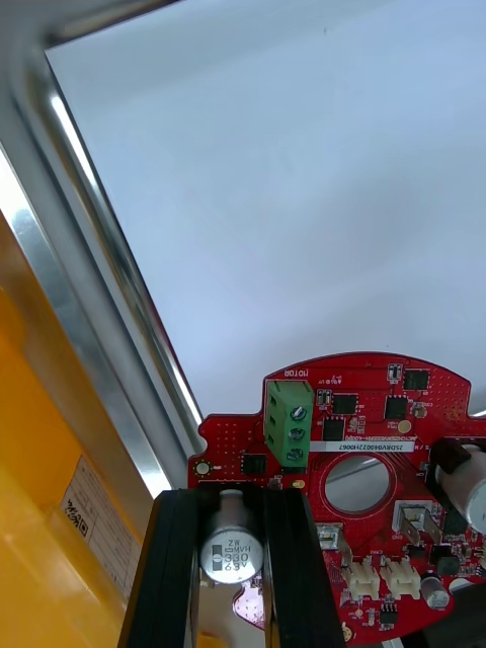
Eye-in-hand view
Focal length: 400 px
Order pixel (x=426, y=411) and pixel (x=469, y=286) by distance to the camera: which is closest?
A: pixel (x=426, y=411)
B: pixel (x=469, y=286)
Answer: A: pixel (x=426, y=411)
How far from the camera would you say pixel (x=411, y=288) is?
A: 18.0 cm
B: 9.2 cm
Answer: A: 18.0 cm
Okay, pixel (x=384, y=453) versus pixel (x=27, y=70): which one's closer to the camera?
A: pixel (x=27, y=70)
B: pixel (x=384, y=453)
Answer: B: pixel (x=384, y=453)
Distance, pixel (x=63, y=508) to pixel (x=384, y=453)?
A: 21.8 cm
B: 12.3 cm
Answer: B: 12.3 cm
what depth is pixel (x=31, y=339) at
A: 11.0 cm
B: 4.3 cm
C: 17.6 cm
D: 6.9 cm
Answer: C: 17.6 cm
